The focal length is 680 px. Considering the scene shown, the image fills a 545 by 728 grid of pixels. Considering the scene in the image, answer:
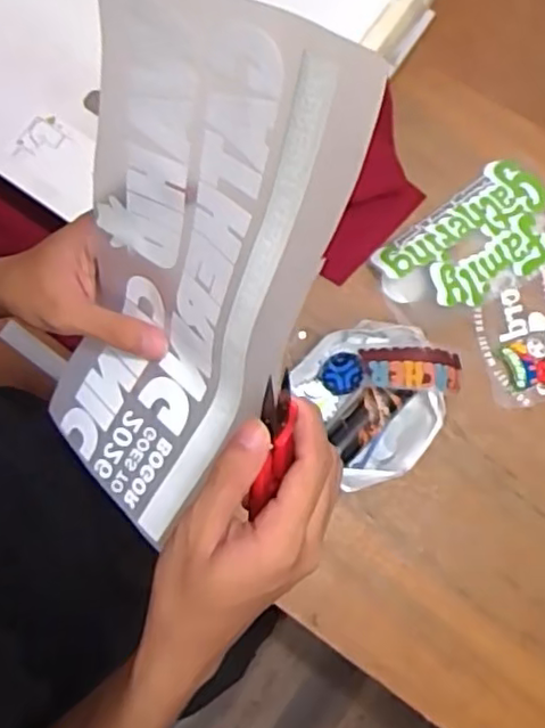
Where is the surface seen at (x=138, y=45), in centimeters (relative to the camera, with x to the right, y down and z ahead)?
(-5.7, -13.6, 28.1)

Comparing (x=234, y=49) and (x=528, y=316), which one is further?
(x=528, y=316)

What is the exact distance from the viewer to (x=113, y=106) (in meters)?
0.31

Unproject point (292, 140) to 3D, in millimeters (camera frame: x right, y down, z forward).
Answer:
(8, -88, 265)

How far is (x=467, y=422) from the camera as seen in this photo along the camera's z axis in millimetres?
857

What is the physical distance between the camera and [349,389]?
82.0 cm

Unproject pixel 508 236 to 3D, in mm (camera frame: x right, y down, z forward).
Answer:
(295, -162, 875)

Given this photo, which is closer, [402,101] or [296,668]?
[402,101]

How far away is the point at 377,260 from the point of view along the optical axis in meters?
0.86

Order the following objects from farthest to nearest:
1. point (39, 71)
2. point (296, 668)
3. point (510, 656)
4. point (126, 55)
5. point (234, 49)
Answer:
1. point (296, 668)
2. point (510, 656)
3. point (39, 71)
4. point (126, 55)
5. point (234, 49)

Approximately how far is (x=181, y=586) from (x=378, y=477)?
1.651 feet

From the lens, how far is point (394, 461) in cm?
81.1

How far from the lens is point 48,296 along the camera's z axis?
0.37 m

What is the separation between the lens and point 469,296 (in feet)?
2.81

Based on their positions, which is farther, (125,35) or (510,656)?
(510,656)

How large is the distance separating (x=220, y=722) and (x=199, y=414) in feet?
4.70

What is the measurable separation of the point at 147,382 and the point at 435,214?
0.59 m

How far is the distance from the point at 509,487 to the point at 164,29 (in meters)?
0.73

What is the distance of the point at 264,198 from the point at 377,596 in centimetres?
64.8

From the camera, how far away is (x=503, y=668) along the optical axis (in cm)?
82.9

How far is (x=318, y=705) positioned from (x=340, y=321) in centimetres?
108.8

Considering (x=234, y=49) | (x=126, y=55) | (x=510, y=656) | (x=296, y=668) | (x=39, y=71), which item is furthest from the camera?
(x=296, y=668)

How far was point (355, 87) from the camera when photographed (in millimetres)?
239
